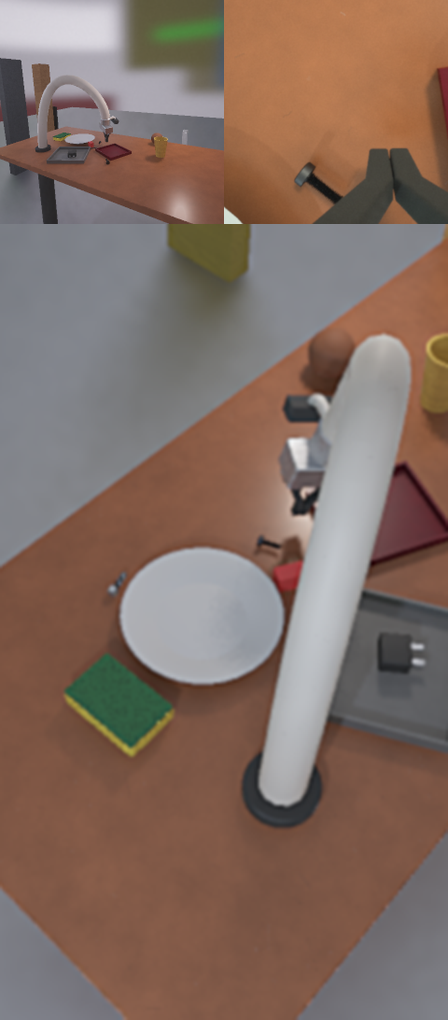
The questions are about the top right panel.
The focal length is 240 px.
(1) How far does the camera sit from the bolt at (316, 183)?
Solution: Somewhere near 16.3 cm.
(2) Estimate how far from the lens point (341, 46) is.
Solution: It's 14.9 cm away.
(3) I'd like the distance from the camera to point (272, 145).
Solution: 18.0 cm or so.
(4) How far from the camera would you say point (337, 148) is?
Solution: That's 16.5 cm.
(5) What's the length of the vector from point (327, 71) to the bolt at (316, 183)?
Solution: About 7.2 cm.
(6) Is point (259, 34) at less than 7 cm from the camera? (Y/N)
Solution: N
